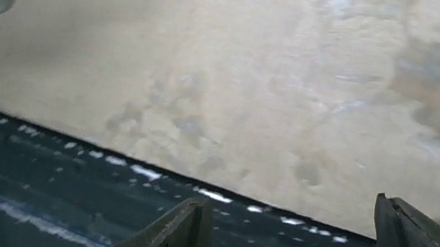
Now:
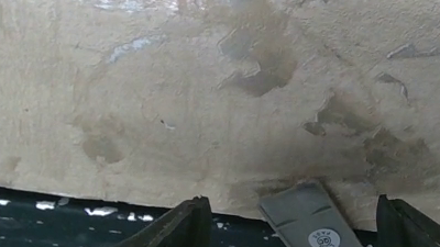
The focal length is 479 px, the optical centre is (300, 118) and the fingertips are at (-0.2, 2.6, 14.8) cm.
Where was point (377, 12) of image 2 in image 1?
out of view
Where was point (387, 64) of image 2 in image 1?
out of view
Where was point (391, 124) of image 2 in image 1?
out of view
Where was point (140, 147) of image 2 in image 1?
[335, 177]
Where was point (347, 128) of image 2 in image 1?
out of view
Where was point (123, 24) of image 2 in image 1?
[350, 90]
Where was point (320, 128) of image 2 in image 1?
out of view
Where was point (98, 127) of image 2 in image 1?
[310, 157]
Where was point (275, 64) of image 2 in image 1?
out of view
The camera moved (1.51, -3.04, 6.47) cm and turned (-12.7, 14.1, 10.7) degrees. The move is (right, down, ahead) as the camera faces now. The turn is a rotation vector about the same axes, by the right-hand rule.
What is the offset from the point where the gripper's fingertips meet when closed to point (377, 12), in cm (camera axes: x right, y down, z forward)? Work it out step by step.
Same point in image 1: out of view, so can't triangulate
Depth by eye ≈ 12.9 cm
Right of the camera = (x − centre x) × depth ÷ focal length = (377 − 300) × 12.9 ÷ 479 = 2.1 cm
Down from the camera = (y − centre y) × depth ÷ focal length = (12 − 118) × 12.9 ÷ 479 = -2.9 cm
Offset = (right, down, depth) − fingertips = (2.1, -2.9, 12.9) − (-0.2, 2.6, 14.8) = (2.3, -5.5, -1.9) cm
Is that point where the fingertips would close? no
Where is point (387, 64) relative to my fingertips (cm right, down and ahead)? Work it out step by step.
Same point in image 1: out of view, so can't triangulate
Depth by eye ≈ 13.7 cm
Right of the camera = (x − centre x) × depth ÷ focal length = (387 − 300) × 13.7 ÷ 479 = 2.5 cm
Down from the camera = (y − centre y) × depth ÷ focal length = (64 − 118) × 13.7 ÷ 479 = -1.5 cm
Offset = (right, down, depth) − fingertips = (2.5, -1.5, 13.7) − (-0.2, 2.6, 14.8) = (2.7, -4.1, -1.1) cm
Is that point where the fingertips would close? no
